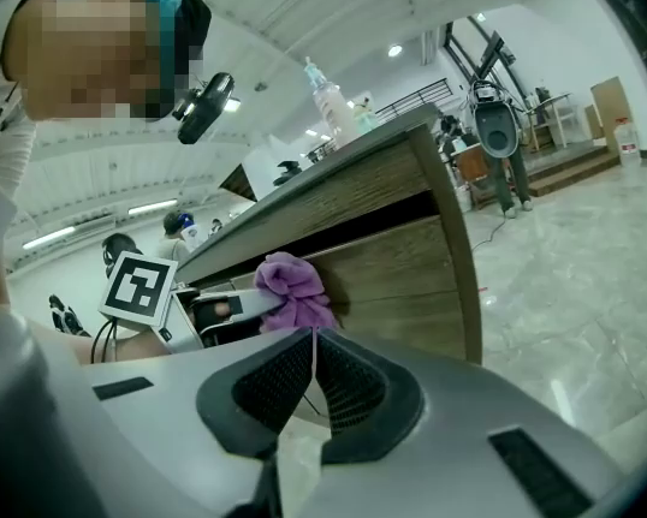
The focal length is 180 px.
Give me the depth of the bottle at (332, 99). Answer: About 20.4 centimetres
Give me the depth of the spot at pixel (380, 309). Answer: About 21.3 centimetres
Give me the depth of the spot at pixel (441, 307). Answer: About 17.7 centimetres
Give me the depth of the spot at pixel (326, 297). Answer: About 23.7 centimetres
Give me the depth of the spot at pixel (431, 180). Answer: About 13.3 centimetres
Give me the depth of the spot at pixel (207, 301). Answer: About 15.9 centimetres
